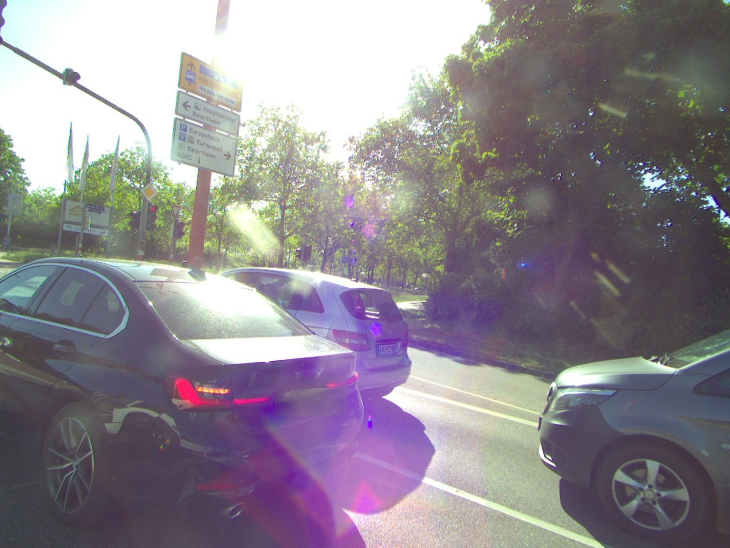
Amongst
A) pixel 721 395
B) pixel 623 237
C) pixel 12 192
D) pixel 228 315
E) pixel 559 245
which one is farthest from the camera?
pixel 12 192

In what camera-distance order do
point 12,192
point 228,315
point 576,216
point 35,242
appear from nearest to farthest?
point 228,315 < point 576,216 < point 12,192 < point 35,242

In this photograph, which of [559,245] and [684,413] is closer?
[684,413]

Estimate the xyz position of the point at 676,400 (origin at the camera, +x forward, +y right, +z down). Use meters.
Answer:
(3.29, 2.25, 0.88)

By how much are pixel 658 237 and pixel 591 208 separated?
5450 mm

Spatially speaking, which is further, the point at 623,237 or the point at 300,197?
the point at 300,197

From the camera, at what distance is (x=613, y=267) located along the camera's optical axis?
16.7m

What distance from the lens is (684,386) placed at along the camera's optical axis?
10.9ft

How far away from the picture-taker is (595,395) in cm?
360

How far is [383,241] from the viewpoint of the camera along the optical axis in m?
30.8

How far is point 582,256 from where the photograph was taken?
17.1 m

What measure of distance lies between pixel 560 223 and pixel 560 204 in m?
2.36

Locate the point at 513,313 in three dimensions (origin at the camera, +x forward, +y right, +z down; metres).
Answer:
(15.76, 5.18, 1.34)

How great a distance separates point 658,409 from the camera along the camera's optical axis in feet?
10.9

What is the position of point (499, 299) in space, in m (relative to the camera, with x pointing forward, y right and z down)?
(15.41, 4.58, 0.83)

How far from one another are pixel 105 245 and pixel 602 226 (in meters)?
74.4

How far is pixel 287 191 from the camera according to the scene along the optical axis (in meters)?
34.4

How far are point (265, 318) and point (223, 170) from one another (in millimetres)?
11410

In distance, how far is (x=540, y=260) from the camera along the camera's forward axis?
55.3ft

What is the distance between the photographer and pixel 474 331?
15.3m

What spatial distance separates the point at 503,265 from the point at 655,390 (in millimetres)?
16836

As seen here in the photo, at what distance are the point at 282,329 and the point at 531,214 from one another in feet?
39.8

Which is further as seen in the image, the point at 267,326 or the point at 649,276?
the point at 649,276
